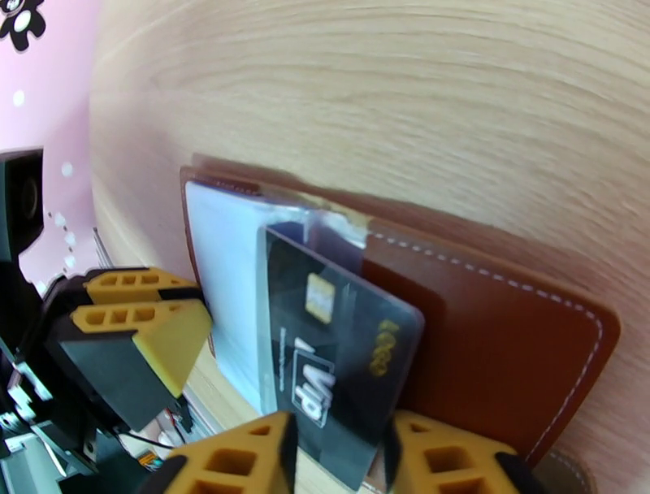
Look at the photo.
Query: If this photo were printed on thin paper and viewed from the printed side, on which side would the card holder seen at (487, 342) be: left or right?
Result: Right.
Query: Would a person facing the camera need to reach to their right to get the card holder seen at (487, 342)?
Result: No.
